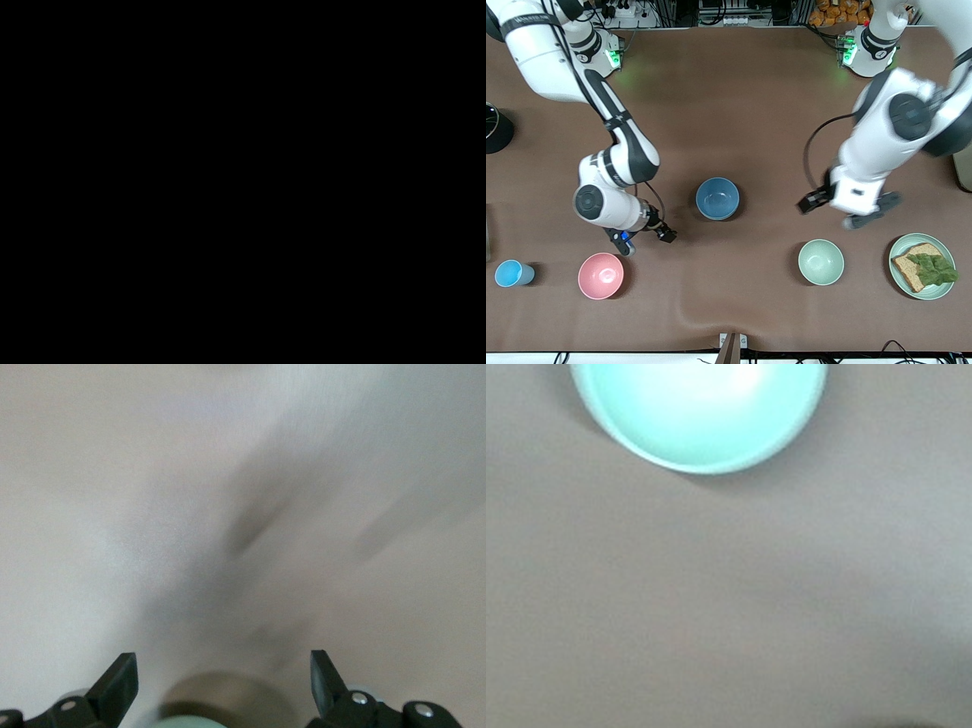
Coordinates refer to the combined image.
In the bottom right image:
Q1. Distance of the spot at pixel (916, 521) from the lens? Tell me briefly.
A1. Approximately 18.7in.

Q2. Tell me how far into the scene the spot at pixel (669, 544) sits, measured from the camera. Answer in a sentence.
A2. I'd say 18.2in.

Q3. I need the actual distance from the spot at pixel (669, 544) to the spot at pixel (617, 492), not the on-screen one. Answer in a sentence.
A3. My estimate is 1.8in.

